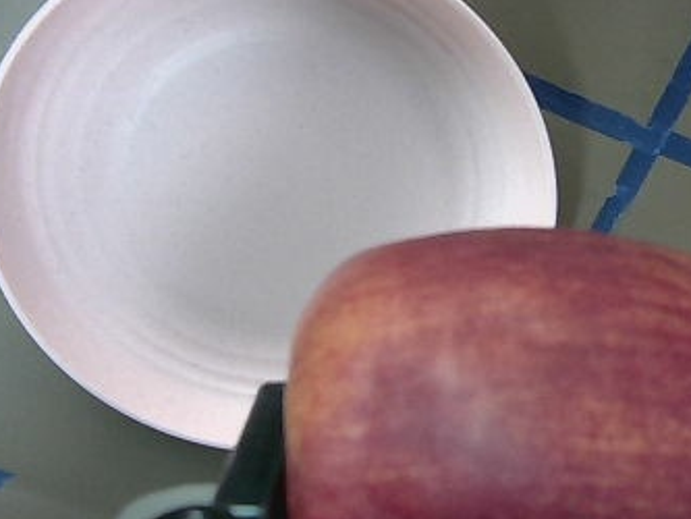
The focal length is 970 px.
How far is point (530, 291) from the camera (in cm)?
12.7
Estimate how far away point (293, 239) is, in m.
0.360
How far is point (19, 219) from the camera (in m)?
0.337
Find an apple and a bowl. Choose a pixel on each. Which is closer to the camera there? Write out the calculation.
Apple: pixel (544, 432), depth ≈ 11.5 cm
Bowl: pixel (243, 102), depth ≈ 34.0 cm
Depths: 11.5 < 34.0
Closer: apple
